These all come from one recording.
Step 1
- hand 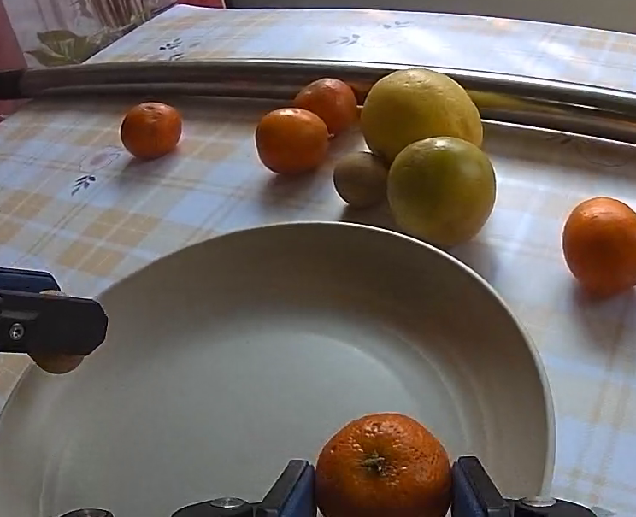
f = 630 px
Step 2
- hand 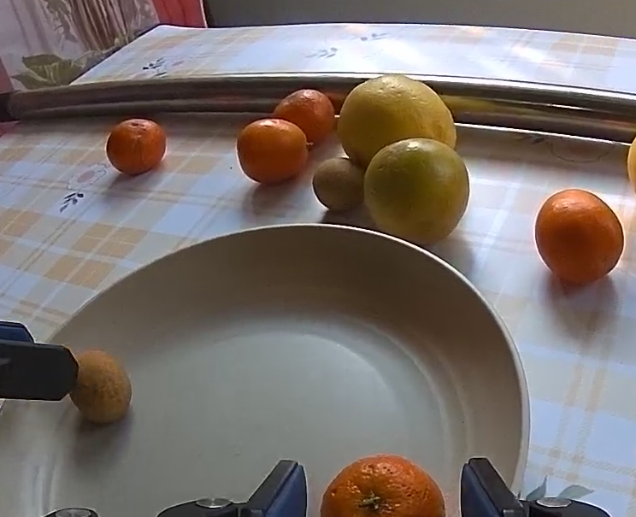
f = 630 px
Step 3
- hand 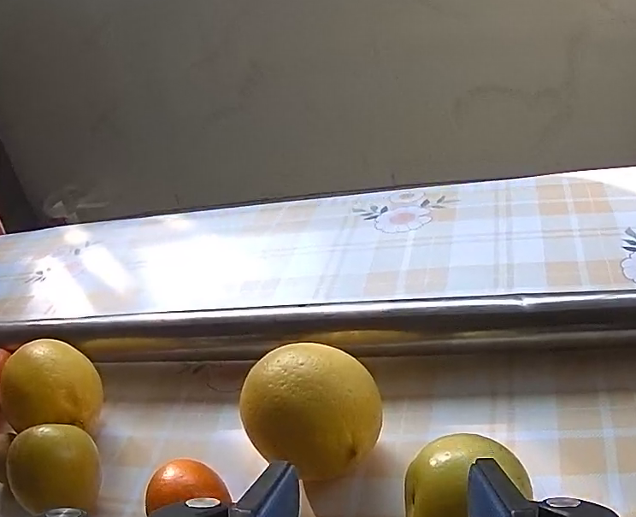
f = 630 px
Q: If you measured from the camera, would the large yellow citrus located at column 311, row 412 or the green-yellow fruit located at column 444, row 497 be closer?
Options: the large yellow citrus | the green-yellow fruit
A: the green-yellow fruit
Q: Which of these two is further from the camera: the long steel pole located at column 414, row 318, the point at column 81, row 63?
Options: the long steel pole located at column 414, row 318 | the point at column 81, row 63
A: the point at column 81, row 63
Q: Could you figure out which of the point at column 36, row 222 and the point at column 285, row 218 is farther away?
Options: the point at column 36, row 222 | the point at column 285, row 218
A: the point at column 36, row 222
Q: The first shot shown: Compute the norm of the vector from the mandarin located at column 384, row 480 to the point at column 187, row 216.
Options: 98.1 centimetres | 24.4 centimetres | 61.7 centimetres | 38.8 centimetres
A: 24.4 centimetres
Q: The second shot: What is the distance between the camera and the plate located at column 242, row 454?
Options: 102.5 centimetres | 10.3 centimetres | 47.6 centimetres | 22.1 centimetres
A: 22.1 centimetres
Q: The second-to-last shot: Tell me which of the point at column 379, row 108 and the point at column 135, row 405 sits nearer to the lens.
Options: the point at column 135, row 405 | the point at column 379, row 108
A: the point at column 135, row 405
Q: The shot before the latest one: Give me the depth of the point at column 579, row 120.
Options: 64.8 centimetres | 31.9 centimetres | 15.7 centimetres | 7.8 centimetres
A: 31.9 centimetres
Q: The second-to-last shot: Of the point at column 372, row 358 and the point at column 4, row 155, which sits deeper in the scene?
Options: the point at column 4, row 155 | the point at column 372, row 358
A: the point at column 4, row 155
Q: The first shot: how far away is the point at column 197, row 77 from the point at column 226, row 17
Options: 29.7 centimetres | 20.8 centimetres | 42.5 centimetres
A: 20.8 centimetres
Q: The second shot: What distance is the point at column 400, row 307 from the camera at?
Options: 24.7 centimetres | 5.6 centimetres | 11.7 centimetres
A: 24.7 centimetres
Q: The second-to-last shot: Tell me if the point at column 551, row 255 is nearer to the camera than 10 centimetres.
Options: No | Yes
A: No
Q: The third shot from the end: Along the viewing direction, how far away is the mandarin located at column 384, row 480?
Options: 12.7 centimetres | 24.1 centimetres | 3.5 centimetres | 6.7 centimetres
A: 12.7 centimetres
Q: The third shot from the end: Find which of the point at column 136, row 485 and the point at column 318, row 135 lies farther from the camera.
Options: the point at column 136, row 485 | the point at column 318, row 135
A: the point at column 318, row 135
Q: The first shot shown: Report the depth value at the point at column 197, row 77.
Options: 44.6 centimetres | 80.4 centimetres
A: 44.6 centimetres
